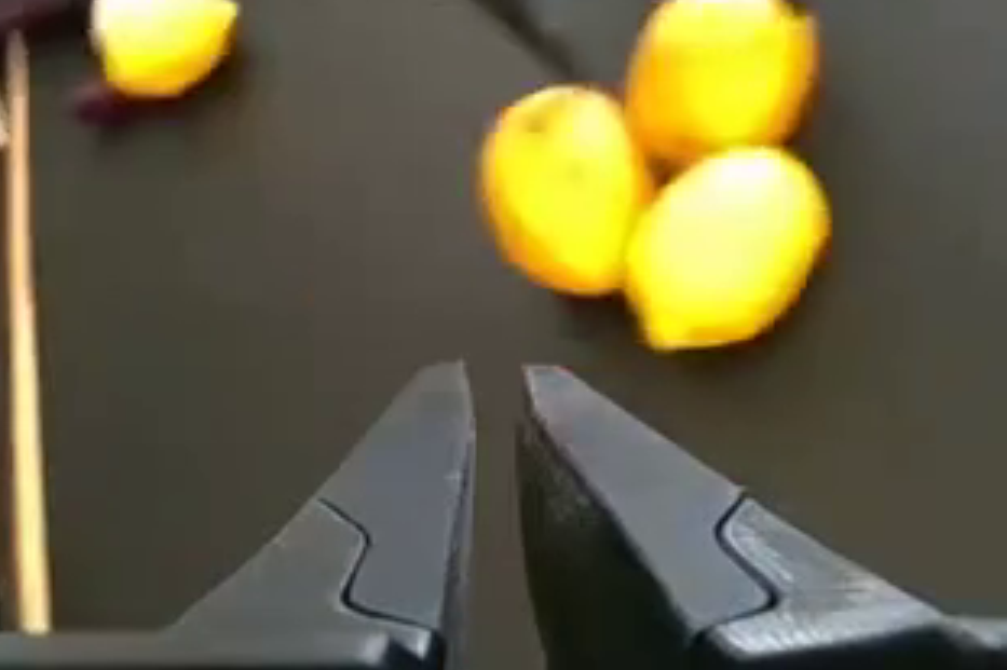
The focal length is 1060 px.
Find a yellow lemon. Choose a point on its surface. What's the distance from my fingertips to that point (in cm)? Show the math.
Where the fingertips would meet: at (517, 426), depth: about 10.9 cm
Yellow lemon: at (730, 234), depth: about 31.5 cm
Ahead = object depth - fingertip depth = 31.5 - 10.9 = 20.6 cm
Right of the fingertips: about 8.4 cm
Down from the fingertips: about -2.2 cm
Total distance = sqrt(ahead^2 + right^2 + down^2) = sqrt(20.6^2 + 8.4^2 + (-2.2)^2) = 22.4 cm
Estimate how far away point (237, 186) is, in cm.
50.4
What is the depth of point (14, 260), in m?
0.57
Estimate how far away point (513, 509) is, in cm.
35.0
